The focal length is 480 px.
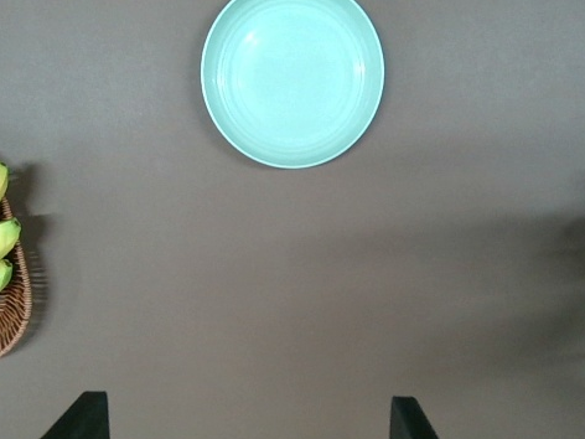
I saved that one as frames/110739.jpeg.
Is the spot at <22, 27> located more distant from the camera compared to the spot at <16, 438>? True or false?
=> false
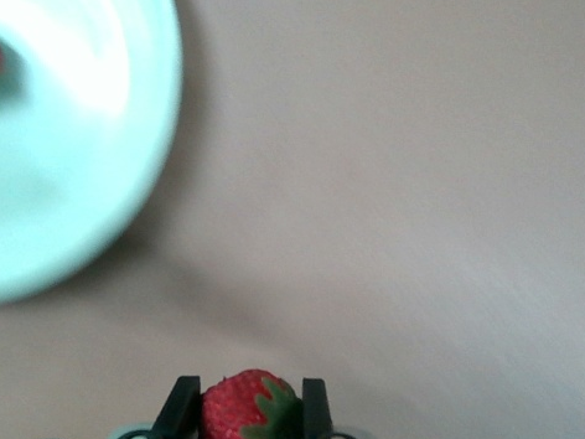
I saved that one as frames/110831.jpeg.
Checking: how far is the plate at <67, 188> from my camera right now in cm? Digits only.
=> 21.0
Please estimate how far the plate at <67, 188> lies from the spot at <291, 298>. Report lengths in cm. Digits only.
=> 11.1
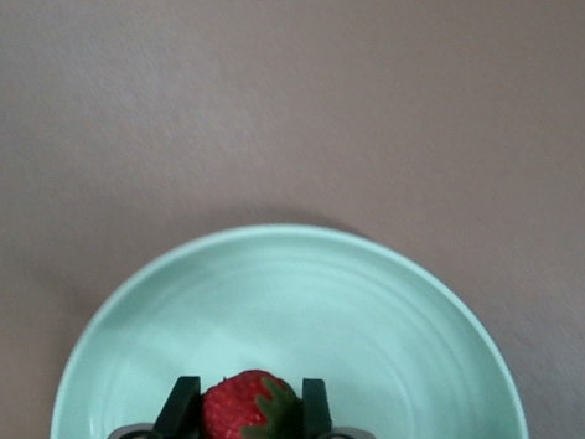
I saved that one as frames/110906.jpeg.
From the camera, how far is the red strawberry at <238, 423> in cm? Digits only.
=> 13.4
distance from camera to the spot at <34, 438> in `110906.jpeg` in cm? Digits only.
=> 22.4
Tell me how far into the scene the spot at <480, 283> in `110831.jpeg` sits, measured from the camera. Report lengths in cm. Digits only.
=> 21.9
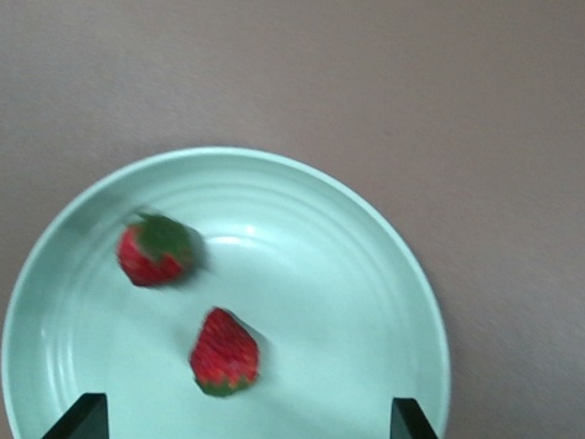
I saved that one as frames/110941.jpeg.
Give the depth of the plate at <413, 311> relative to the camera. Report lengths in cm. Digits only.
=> 20.8
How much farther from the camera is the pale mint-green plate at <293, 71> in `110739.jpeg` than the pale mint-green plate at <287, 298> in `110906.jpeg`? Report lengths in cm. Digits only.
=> 33.3
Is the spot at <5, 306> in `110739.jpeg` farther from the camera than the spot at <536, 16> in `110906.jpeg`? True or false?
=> true
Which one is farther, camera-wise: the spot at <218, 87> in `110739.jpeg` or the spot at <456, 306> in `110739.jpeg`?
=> spot at <456, 306> in `110739.jpeg`
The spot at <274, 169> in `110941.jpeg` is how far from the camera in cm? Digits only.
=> 21.1
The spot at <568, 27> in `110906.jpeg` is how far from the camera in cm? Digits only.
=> 21.5
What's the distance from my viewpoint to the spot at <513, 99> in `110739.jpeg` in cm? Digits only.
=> 57.4
